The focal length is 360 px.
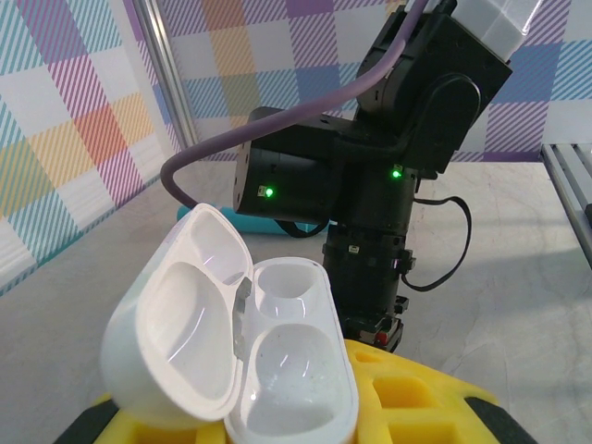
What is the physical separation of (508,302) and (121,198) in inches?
26.51

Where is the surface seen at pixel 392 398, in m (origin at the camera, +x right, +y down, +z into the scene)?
(0.021, 0.036, 0.074)

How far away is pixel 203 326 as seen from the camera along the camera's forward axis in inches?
2.73

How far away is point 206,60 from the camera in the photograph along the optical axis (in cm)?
76.9

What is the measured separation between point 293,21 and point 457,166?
0.394 metres

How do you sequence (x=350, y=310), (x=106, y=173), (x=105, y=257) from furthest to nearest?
(x=106, y=173), (x=105, y=257), (x=350, y=310)

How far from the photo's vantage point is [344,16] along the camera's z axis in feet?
2.074

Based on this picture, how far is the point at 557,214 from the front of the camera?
0.458 meters

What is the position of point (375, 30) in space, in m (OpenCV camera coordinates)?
(0.147, -0.335, 0.628)

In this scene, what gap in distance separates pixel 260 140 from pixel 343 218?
0.265 ft

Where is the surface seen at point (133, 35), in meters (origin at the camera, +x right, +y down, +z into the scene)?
(-0.319, -0.381, 0.731)

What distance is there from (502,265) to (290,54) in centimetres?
53.5

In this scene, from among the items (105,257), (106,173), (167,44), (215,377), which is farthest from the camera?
(167,44)

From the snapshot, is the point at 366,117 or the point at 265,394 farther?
the point at 366,117

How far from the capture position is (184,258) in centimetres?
7.3

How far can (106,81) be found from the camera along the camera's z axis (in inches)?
26.69

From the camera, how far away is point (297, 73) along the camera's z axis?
0.716 metres

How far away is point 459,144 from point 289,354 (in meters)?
0.180

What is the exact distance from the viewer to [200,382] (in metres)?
0.060

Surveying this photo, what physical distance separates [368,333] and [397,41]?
0.169 m

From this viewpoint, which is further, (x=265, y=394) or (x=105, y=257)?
(x=105, y=257)

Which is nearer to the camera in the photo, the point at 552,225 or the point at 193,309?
the point at 193,309

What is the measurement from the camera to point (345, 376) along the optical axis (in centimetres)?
6.4
